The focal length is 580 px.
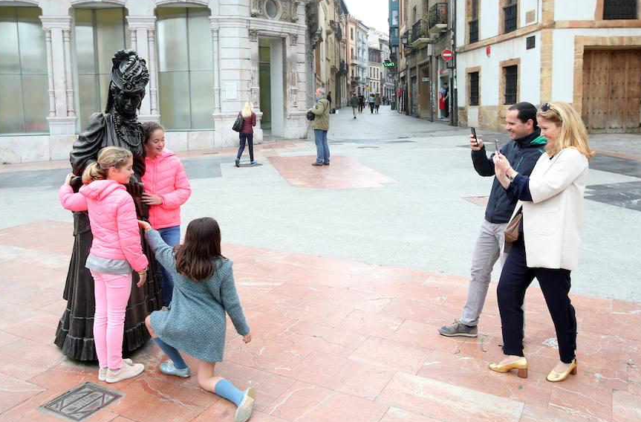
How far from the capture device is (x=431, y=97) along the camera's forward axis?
32.1 meters

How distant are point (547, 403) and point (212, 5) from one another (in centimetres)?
1756

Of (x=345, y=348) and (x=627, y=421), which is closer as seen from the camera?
(x=627, y=421)

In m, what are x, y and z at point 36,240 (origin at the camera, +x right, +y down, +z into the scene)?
(-3.61, 0.37, 7.32)

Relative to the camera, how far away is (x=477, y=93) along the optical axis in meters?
25.4

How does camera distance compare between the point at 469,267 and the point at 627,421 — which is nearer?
the point at 627,421

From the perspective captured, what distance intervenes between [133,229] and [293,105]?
708 inches

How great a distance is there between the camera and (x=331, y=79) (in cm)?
5808

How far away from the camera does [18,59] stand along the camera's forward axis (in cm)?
1806

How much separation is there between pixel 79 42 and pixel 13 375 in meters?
17.2

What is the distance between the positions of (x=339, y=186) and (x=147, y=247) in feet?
22.8

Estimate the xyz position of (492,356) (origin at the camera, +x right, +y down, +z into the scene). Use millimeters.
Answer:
(1156, 979, 3878)

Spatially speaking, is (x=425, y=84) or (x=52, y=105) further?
(x=425, y=84)

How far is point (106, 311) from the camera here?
356cm

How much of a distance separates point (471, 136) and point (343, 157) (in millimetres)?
11258

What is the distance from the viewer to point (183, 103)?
1910 cm

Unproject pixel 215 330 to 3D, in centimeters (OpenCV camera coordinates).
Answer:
(-59, 67, 323)

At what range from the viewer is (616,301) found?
4.86m

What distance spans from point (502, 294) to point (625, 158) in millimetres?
11846

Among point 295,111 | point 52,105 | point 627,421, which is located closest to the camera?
point 627,421

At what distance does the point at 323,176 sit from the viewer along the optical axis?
11804 mm

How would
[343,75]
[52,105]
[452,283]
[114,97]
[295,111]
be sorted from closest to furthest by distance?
[114,97]
[452,283]
[52,105]
[295,111]
[343,75]

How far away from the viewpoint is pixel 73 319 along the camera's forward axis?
3.73m
